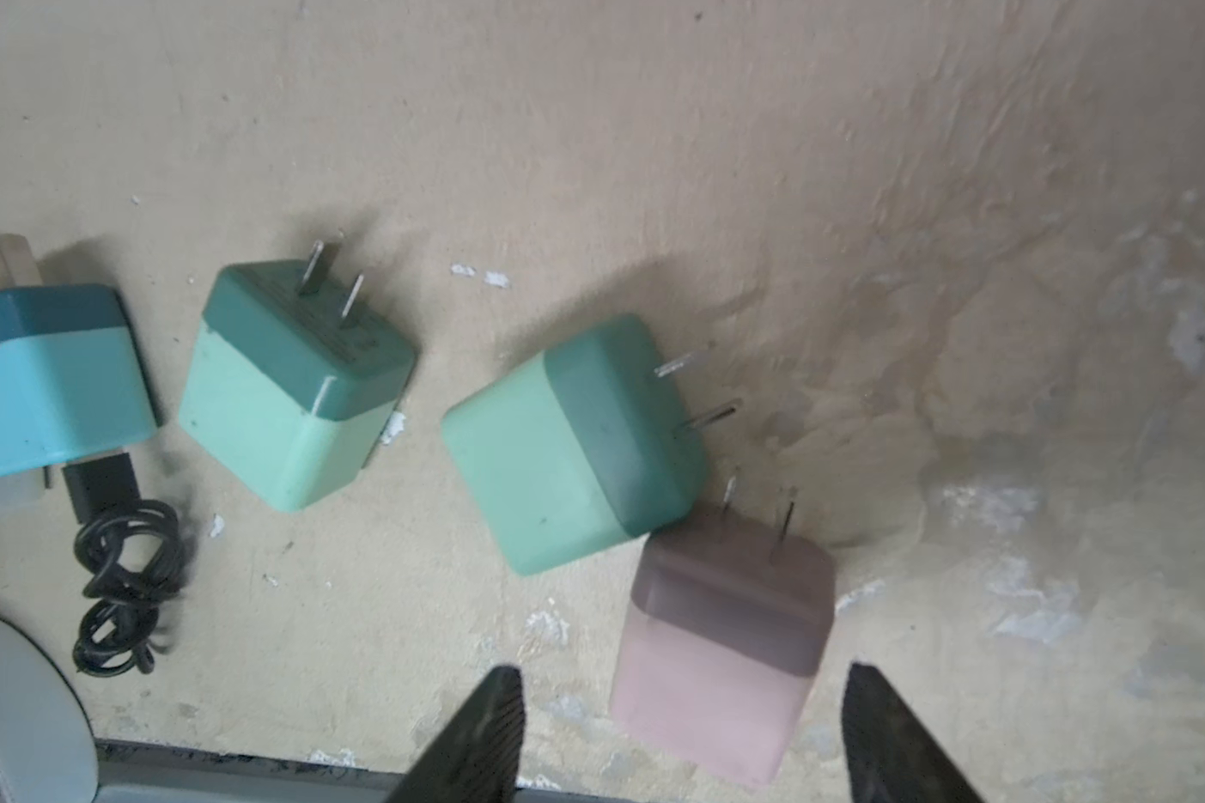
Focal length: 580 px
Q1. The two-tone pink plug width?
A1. Approximately 3.8 cm

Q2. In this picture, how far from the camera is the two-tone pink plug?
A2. Approximately 11.2 cm

